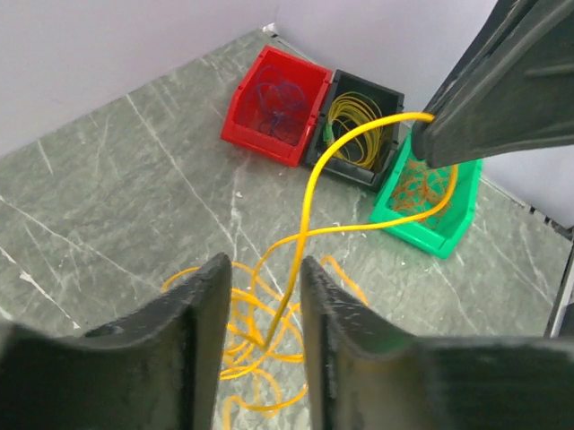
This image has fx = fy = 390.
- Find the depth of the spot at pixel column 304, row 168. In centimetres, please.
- 60.7 cm
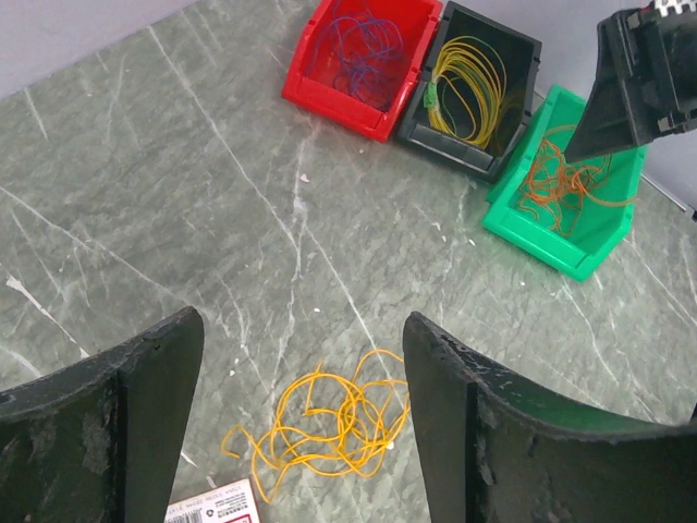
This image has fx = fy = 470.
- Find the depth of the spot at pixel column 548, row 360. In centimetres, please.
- 47.2 cm
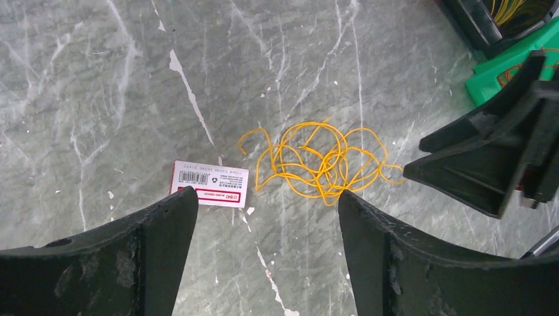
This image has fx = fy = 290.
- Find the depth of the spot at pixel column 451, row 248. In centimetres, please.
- 7.5 cm
